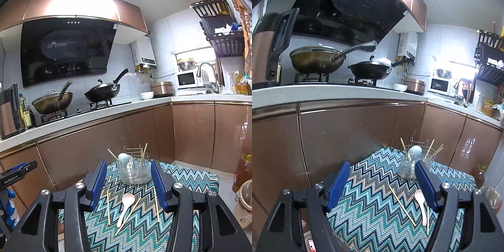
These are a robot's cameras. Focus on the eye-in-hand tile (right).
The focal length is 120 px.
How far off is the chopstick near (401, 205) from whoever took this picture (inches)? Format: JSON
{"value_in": 12.9}

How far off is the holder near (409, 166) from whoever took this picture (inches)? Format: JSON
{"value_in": 17.6}

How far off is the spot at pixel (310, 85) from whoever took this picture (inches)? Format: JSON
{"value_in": 11.4}

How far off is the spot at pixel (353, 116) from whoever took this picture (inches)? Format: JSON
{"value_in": 18.1}

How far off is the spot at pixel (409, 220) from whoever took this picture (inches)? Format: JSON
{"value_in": 10.7}

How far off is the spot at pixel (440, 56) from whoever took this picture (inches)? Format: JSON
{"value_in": 55.2}

